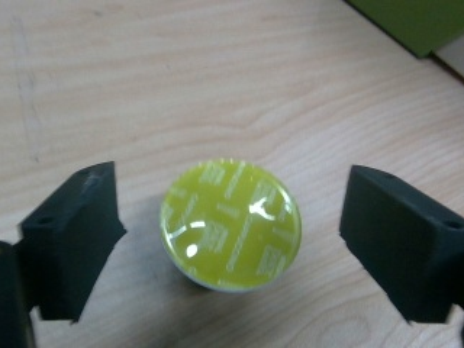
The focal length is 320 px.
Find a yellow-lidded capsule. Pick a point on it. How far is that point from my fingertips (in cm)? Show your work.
Where the fingertips would meet: pixel (228, 195), depth ≈ 11.4 cm
Yellow-lidded capsule: pixel (229, 222), depth ≈ 12.2 cm
Ahead = object depth - fingertip depth = 12.2 - 11.4 = 0.8 cm
Right of the fingertips ≈ 0.1 cm
Down from the fingertips ≈ 1.1 cm
Straight-line distance = sqrt(ahead^2 + right^2 + down^2) = sqrt(0.8^2 + 0.1^2 + 1.1^2) = 1.4 cm
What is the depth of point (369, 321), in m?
0.133
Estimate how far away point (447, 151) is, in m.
0.189
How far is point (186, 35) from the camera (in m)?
0.245
